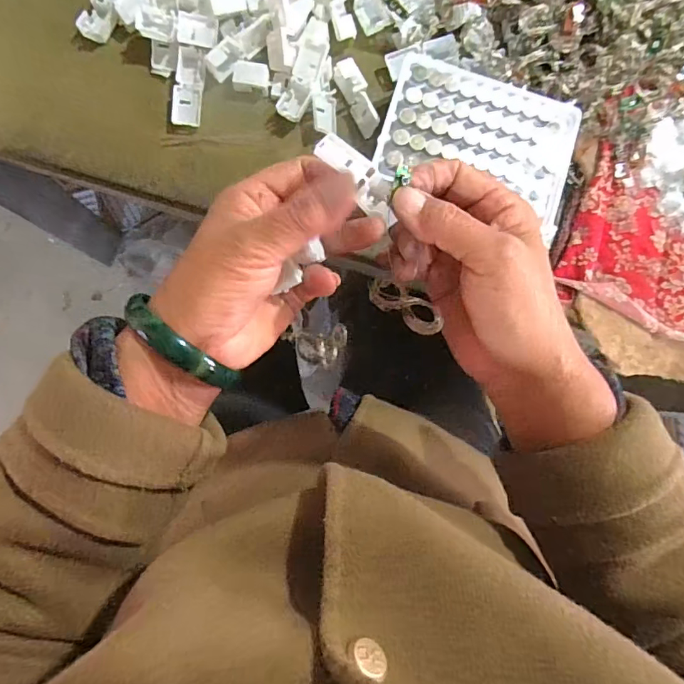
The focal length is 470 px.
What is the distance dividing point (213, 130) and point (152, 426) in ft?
0.737

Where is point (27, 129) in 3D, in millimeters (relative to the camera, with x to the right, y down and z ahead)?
(-223, -151, 338)

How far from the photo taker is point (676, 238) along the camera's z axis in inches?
13.63

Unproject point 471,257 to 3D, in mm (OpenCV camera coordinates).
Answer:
(61, -40, 223)

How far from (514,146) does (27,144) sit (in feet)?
1.115

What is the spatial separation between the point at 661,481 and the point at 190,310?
0.242m

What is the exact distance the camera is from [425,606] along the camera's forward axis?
187 millimetres

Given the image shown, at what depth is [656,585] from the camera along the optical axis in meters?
0.236

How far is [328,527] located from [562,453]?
12.6 centimetres

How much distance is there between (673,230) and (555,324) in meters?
0.195

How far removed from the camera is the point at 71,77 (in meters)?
0.347

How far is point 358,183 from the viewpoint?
237 millimetres

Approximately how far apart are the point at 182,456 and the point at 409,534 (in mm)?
119

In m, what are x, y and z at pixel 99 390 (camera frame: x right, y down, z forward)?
(-0.114, 0.023, 0.223)

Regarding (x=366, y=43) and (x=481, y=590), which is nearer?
(x=481, y=590)

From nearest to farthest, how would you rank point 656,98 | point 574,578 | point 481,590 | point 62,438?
point 481,590 < point 62,438 < point 574,578 < point 656,98

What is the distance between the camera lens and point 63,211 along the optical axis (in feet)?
2.699

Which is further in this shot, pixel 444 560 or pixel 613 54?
pixel 613 54

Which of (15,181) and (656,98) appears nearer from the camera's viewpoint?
(656,98)

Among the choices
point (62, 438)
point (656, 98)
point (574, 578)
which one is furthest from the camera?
point (656, 98)

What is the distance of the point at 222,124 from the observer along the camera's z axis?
1.129ft

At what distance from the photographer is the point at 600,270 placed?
0.340 m

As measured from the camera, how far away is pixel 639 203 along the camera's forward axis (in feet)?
1.135
